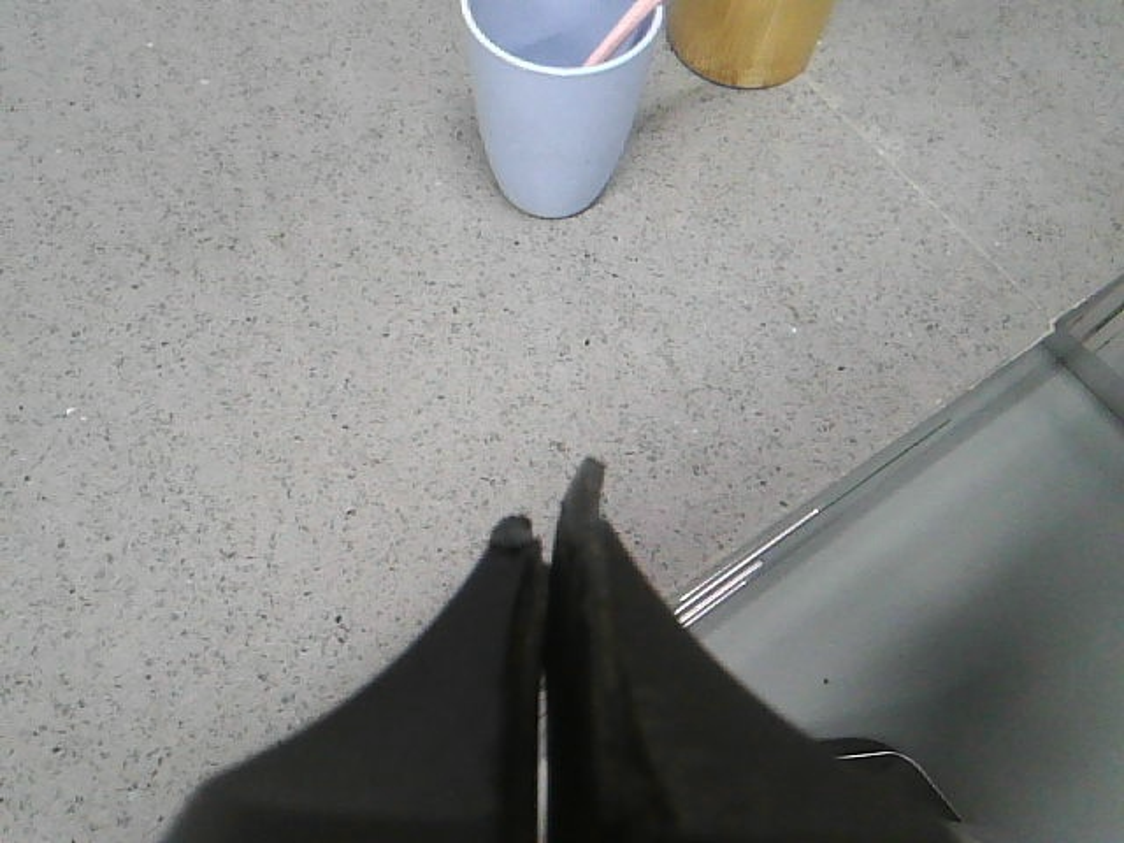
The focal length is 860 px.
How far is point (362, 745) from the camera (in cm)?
6.2
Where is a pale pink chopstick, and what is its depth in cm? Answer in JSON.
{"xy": [619, 34], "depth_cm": 33.9}
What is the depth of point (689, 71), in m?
0.467
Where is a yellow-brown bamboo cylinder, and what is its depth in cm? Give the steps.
Location: (734, 43)
Edges: (671, 43), (815, 43)
Size in pixels = 815 - 671 = 144 px
Actual size ≈ 7.4 cm
Distance from the camera = focal length × actual size / size in pixels = 860 × 7.4 / 144 = 44.2 cm
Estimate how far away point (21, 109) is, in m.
0.432
